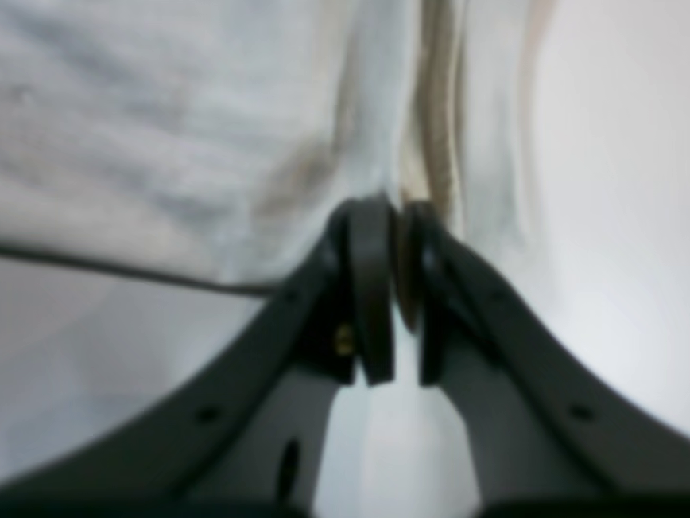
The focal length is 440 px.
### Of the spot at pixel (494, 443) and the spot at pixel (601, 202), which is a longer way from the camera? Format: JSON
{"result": "spot at pixel (601, 202)"}

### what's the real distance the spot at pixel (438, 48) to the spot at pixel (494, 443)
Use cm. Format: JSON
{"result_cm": 10.2}

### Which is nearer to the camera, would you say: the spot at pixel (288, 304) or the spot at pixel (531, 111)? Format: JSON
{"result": "spot at pixel (288, 304)"}

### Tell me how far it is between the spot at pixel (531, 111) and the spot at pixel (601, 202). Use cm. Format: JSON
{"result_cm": 3.7}

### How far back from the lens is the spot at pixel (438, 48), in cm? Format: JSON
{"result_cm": 11.9}

